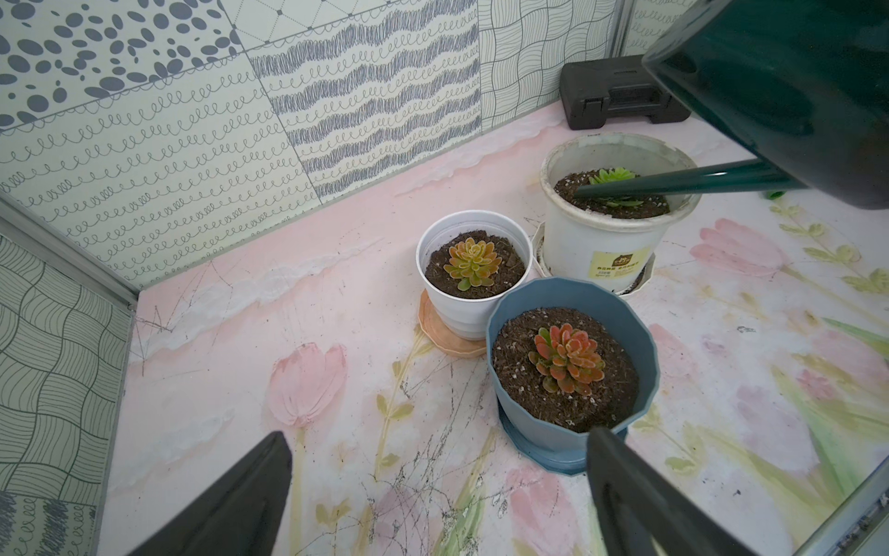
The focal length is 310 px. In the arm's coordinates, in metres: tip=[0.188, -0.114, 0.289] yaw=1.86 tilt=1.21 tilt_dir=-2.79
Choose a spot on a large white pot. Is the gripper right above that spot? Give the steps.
Large white pot: pixel (597, 248)
Spot straight below the gripper: (487, 532)
Gap right in the picture: about 0.154 m
Gap up in the picture: about 0.231 m
Picture right, in the arm's axes = (cos(yaw), sin(yaw)) = (cos(1.86), sin(1.86)) = (-0.285, 0.958)
Picture up, in the arm's axes = (-sin(yaw), cos(yaw)) = (-0.958, -0.285)
Move = gap right * picture right + gap up * picture up = 0.154 * (-0.285, 0.958) + 0.231 * (-0.958, -0.285) = (-0.265, 0.082) m
Goal = tip + move = (0.188, -0.114) + (-0.265, 0.082) = (-0.077, -0.032) m
Length of the move = sqrt((-0.265)^2 + 0.082^2) = 0.277 m
Lined up (within 0.02 m)? 0.277 >= 0.02, so no
